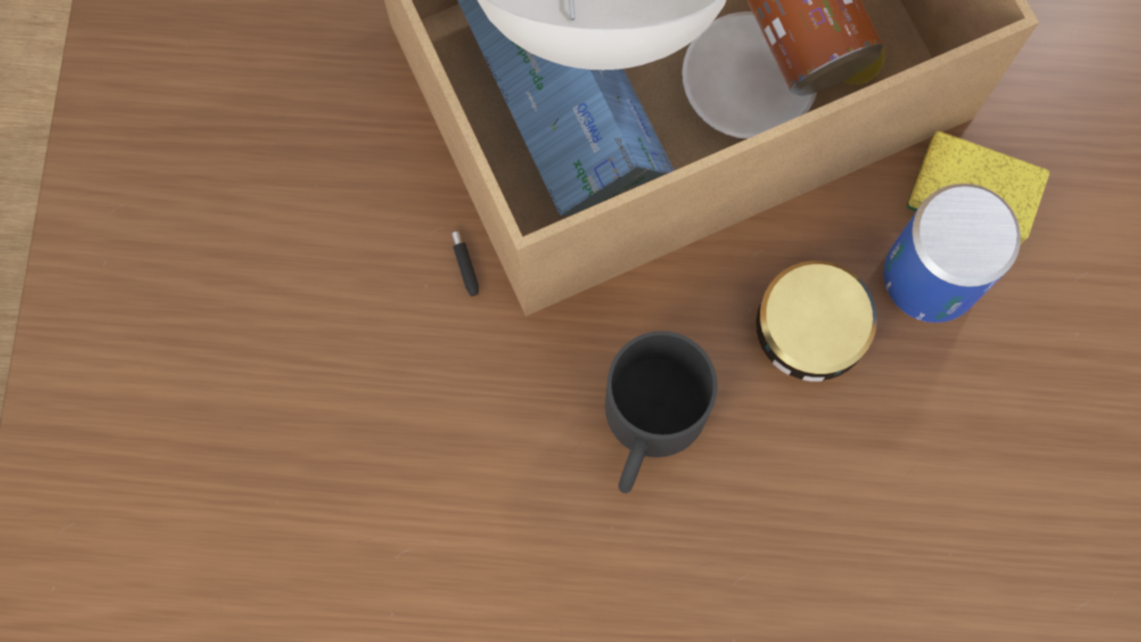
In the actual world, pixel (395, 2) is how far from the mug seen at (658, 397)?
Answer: 341 mm
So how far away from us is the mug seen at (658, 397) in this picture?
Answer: 1112 mm
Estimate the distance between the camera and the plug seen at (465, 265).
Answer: 1131 mm
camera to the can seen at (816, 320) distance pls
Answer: 1094 mm
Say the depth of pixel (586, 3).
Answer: 1091 mm
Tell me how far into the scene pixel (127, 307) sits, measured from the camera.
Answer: 1134 mm
